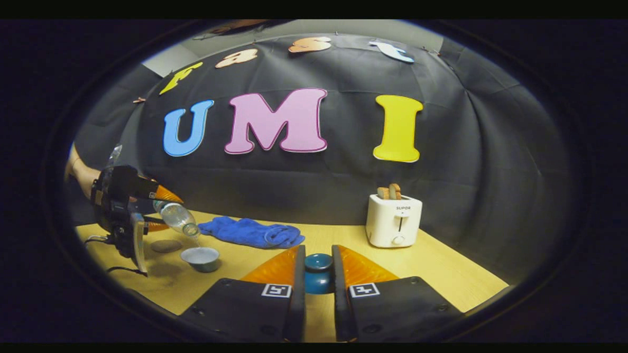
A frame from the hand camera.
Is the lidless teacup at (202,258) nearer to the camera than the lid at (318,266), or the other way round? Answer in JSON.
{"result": "lid"}
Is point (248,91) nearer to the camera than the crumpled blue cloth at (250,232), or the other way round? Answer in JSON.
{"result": "crumpled blue cloth at (250,232)"}
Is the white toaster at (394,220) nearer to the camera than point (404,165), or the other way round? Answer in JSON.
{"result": "white toaster at (394,220)"}
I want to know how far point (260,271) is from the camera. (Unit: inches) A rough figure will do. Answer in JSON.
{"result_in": 3}
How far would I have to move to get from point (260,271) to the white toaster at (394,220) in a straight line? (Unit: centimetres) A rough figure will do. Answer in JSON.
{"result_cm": 35}
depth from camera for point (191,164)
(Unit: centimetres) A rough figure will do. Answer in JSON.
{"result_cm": 55}
